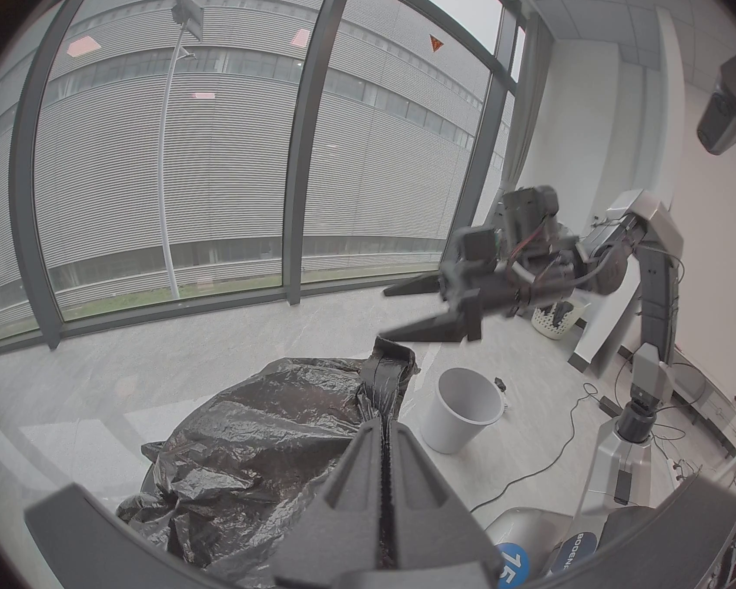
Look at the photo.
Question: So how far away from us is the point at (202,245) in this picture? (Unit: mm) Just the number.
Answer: 1003

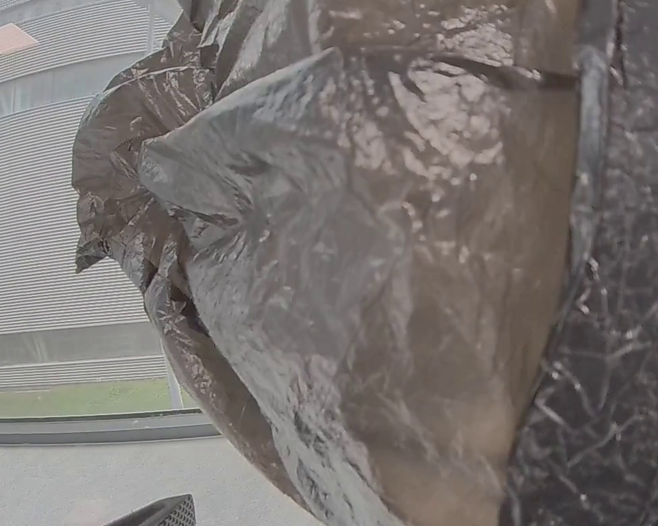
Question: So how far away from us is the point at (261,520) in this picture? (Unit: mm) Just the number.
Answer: 667

